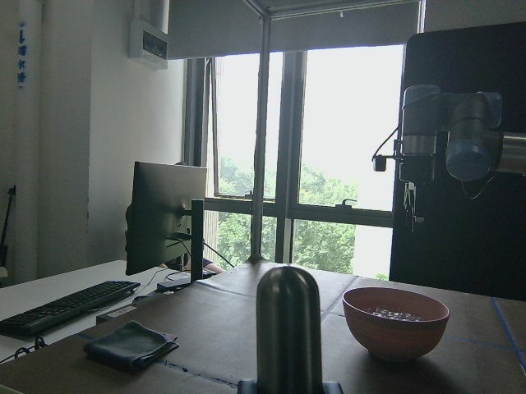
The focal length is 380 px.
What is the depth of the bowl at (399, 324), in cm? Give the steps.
True size ~ 16.9 cm
Edges: (345, 316), (442, 333)
Apparent size = sqrt((442 - 345)**2 + (333 - 316)**2) = 98 px
Depth = focal length * true size / apparent size = 380 * 16.9 / 98 = 65.5 cm
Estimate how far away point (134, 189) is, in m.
1.062
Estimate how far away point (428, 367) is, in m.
0.687
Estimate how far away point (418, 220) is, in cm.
81.1
